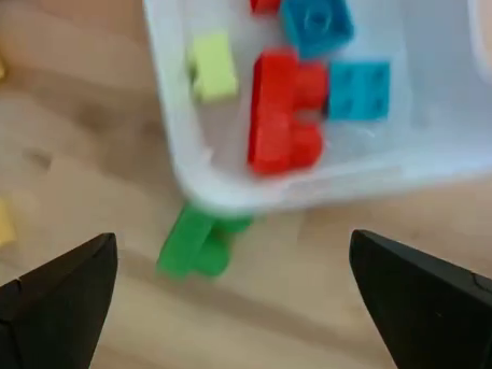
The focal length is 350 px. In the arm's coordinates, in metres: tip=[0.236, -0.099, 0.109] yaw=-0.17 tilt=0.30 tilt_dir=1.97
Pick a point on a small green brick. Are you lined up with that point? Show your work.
Small green brick: pixel (212, 64)
Spot straight below the gripper: (256, 200)
Gap right in the picture ≈ -0.022 m
Gap up in the picture ≈ 0.077 m
Picture right, in the arm's axes = (cos(yaw), sin(yaw)) = (cos(-0.17), sin(-0.17)) = (0.986, -0.169)
Picture up, in the arm's axes = (-sin(yaw), cos(yaw)) = (0.169, 0.986)
Move = gap right · picture right + gap up · picture up = -0.022 · (0.986, -0.169) + 0.077 · (0.169, 0.986) = (-0.009, 0.080) m
Target = tip + move = (0.236, -0.099) + (-0.009, 0.080) = (0.227, -0.019) m
Distance to move = √((-0.009)² + 0.080²) = 0.081 m
Lined up (within 0.02 m)? 0.081 ≥ 0.02, so no
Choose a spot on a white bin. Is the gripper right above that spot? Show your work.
White bin: pixel (453, 132)
Spot straight below the gripper: (256, 200)
Gap right in the picture ≈ 0.112 m
Gap up in the picture ≈ 0.041 m
Picture right, in the arm's axes = (cos(yaw), sin(yaw)) = (cos(-0.17), sin(-0.17)) = (0.986, -0.169)
Picture up, in the arm's axes = (-sin(yaw), cos(yaw)) = (0.169, 0.986)
Move = gap right · picture right + gap up · picture up = 0.112 · (0.986, -0.169) + 0.041 · (0.169, 0.986) = (0.117, 0.021) m
Target = tip + move = (0.236, -0.099) + (0.117, 0.021) = (0.353, -0.078) m
Distance to move = √(0.117² + 0.021²) = 0.119 m
Lined up (within 0.02 m)? 0.119 ≥ 0.02, so no
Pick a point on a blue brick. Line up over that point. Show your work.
Blue brick: pixel (317, 20)
Spot straight below the gripper: (256, 200)
Gap right in the picture ≈ 0.032 m
Gap up in the picture ≈ 0.100 m
Picture right, in the arm's axes = (cos(yaw), sin(yaw)) = (cos(-0.17), sin(-0.17)) = (0.986, -0.169)
Picture up, in the arm's axes = (-sin(yaw), cos(yaw)) = (0.169, 0.986)
Move = gap right · picture right + gap up · picture up = 0.032 · (0.986, -0.169) + 0.100 · (0.169, 0.986) = (0.048, 0.093) m
Target = tip + move = (0.236, -0.099) + (0.048, 0.093) = (0.284, -0.006) m
Distance to move = √(0.048² + 0.093²) = 0.105 m
Lined up before the move (within 0.02 m)? 0.105 ≥ 0.02, so no
